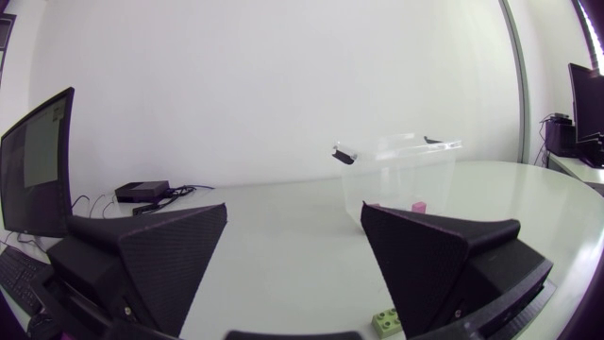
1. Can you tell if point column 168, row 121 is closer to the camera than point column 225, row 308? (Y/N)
N.
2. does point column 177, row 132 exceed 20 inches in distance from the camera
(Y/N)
Y.
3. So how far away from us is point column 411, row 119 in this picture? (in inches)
30.7 inches.
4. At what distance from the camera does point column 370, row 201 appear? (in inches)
15.5 inches.
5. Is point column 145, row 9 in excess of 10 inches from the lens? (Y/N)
Y.
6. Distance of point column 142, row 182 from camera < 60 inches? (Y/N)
Y.
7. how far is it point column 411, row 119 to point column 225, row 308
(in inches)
34.6 inches.
